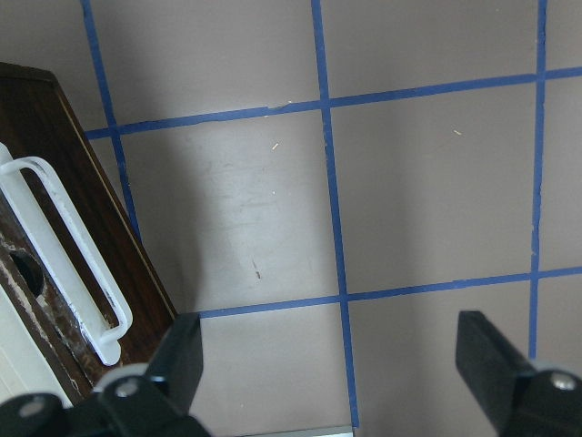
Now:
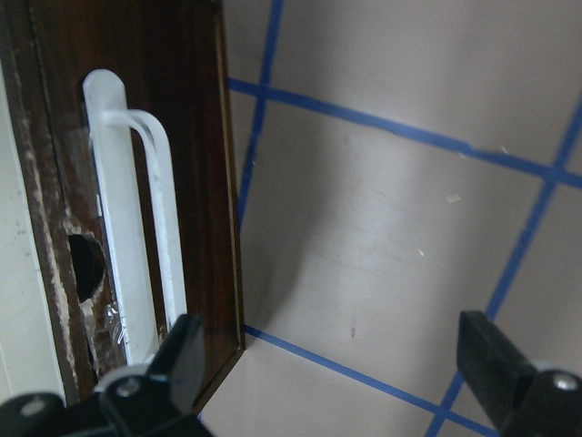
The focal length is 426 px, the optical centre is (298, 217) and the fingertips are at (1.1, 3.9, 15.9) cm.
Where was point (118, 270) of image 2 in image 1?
[54, 271]
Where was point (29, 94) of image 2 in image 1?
out of view
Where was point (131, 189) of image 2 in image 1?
[39, 214]
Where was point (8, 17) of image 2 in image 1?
out of view
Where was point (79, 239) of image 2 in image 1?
[15, 255]
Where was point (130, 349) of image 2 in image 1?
[86, 327]
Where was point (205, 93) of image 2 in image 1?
[69, 145]
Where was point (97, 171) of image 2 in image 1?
[11, 205]
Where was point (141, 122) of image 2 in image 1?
[28, 160]
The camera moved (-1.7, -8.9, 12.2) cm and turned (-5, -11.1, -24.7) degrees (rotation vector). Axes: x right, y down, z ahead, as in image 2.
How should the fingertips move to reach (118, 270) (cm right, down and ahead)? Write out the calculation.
Match in image 1: (54, 271)
Lens distortion: small
Without the rotation = (54, 271) rotated by (5, 11.1, 24.7) degrees = (159, 150)
Disparity in y = 150 - 270 = -120 px
Pixels from centre = 150 - 217 = -67 px
Depth = (focal length · move down - pixels from centre · move ahead) / disparity = (426 · (-8.9) - (-67) · 12.2) / (-120) = (-3791.4 - (-817.4)) / (-120) = -2974 / (-120) = 24.8 cm
Right of the camera = (x - centre x) · depth / focal length = (118 - 298) · 24.8 / 426 = -10.5 cm
Down from the camera = (y - centre y) · depth / focal length = (270 - 217) · 24.8 / 426 = 3.1 cm
Offset = (right, down, depth) - fingertips = (-10.5, 3.1, 24.8) - (1.1, 3.9, 15.9) = (-11.6, -0.8, 8.9) cm
Between the fingers? no
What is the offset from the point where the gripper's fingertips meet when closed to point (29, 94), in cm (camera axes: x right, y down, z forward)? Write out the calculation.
Match in image 1: out of view, so can't triangulate
Depth by eye ≈ 18.8 cm
Right of the camera = (x - centre x) · depth / focal length = (29 - 298) · 18.8 / 426 = -11.9 cm
Down from the camera = (y - centre y) · depth / focal length = (94 - 217) · 18.8 / 426 = -5.4 cm
Offset = (right, down, depth) - fingertips = (-11.9, -5.4, 18.8) - (1.1, 3.9, 15.9) = (-13.0, -9.3, 2.9) cm
Between the fingers? no
